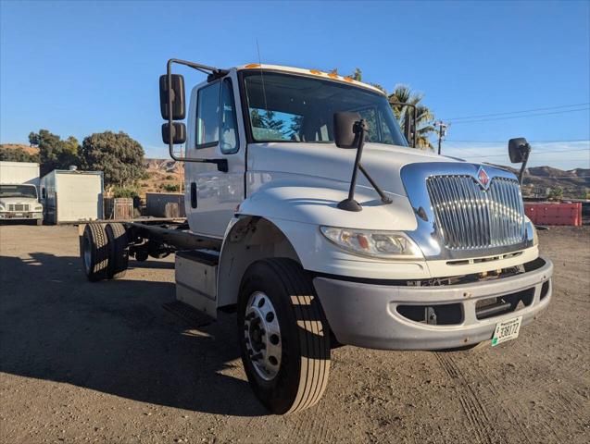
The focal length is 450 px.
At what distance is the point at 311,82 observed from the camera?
453cm

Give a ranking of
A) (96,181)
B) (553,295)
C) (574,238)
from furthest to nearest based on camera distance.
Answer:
(96,181), (574,238), (553,295)

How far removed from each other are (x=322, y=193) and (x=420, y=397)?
1.82 metres

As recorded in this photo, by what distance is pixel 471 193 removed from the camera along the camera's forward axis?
121 inches

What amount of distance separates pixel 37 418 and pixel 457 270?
304cm

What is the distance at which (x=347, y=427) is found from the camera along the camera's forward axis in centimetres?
306

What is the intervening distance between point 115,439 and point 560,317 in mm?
5400

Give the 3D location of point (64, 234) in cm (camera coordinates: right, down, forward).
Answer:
(-890, 48, 1731)

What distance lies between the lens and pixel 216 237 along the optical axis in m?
4.88

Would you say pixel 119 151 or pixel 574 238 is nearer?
pixel 574 238

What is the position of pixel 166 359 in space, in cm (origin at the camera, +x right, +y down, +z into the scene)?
(-122, 130, 424)

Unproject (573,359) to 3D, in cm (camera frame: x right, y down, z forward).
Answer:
(269, 133, 434)

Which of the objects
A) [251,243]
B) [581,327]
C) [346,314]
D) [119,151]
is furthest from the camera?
[119,151]

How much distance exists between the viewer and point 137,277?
8188mm

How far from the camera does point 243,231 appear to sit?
3773mm

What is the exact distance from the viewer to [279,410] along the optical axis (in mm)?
3082

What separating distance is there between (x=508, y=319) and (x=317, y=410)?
149cm

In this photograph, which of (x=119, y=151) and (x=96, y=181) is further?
(x=119, y=151)

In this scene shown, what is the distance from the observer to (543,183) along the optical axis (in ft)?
233

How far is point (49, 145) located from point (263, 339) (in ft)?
206

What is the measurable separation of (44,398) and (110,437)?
2.91ft

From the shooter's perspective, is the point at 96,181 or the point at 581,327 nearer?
the point at 581,327

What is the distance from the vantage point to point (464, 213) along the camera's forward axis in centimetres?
300
